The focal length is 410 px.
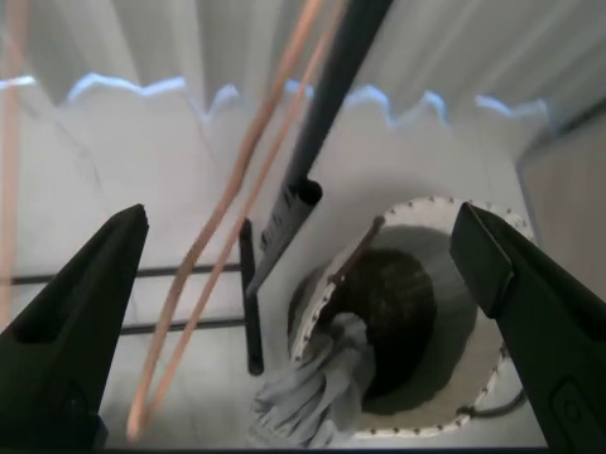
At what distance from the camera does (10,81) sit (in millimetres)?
1105

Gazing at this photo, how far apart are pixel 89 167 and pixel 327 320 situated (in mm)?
780

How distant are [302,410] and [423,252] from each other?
1.815 ft

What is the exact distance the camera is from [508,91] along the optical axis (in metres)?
1.353

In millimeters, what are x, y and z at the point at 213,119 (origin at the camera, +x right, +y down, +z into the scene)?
(-270, -325, 1215)

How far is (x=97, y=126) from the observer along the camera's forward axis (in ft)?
3.728

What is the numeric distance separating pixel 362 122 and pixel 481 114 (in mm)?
425

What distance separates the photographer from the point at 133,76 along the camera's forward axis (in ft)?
3.712

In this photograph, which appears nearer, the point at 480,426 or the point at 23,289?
the point at 23,289

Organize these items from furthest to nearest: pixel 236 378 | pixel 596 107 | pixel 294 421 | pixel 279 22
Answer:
pixel 596 107 → pixel 236 378 → pixel 279 22 → pixel 294 421

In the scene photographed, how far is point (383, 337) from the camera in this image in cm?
109.4

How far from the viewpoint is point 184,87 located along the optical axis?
1.214 m

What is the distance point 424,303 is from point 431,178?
0.433m

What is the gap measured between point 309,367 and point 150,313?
1.806ft

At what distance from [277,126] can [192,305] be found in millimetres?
590

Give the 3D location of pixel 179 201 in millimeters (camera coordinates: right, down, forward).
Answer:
(-347, -73, 1126)

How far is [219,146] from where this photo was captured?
1194mm

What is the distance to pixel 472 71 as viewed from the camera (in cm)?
121.1

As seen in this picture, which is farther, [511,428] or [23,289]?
[511,428]

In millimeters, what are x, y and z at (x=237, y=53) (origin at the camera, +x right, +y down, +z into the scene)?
(-171, -453, 1054)

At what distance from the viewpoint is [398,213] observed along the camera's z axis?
734 millimetres

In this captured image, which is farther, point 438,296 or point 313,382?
point 438,296

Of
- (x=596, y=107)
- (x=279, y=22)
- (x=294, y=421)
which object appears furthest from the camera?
(x=596, y=107)
